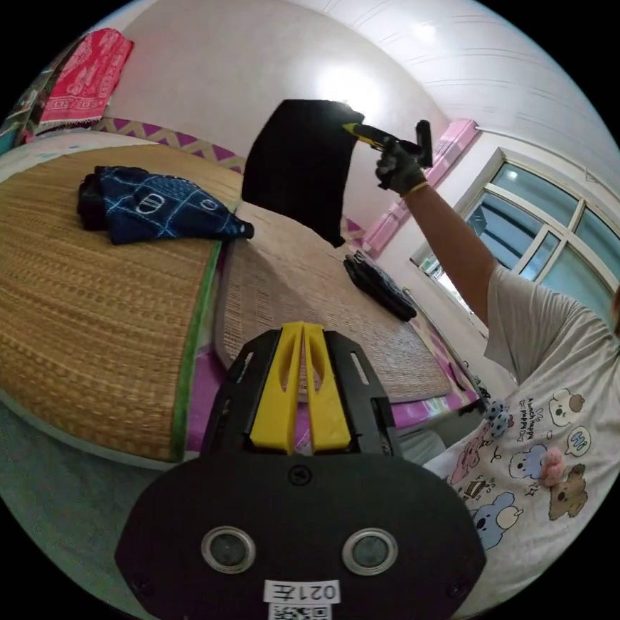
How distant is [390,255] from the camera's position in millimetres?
2620

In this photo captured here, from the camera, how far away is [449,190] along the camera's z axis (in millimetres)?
1995

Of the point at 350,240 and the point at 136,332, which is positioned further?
the point at 350,240

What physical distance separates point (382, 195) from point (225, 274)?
287.2 centimetres

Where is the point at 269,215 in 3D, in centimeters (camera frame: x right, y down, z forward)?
(-25.3, -60.3, 119.3)

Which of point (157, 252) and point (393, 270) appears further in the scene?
point (393, 270)

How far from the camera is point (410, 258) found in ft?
7.699

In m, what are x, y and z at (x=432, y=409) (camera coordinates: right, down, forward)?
(0.473, 0.375, 0.625)

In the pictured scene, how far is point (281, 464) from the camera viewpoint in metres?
0.046

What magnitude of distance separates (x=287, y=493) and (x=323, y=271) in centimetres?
94.5

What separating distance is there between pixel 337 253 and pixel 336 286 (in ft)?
2.193

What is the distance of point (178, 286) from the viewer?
340 mm

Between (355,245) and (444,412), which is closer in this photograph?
(444,412)

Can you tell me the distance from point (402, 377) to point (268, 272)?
1.887ft

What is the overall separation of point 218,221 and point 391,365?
28.51 inches

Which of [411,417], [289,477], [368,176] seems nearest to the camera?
[289,477]

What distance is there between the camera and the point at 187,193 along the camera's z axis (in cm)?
49.6

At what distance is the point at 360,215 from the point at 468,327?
2.096 meters

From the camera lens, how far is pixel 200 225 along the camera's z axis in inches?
18.74

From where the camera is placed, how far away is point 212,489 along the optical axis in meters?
0.037

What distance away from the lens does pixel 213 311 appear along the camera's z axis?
0.369 m

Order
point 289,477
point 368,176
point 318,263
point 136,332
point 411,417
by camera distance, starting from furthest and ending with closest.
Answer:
point 368,176 > point 318,263 > point 411,417 > point 136,332 > point 289,477

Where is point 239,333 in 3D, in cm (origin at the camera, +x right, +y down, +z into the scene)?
(-13.4, 4.3, 36.4)
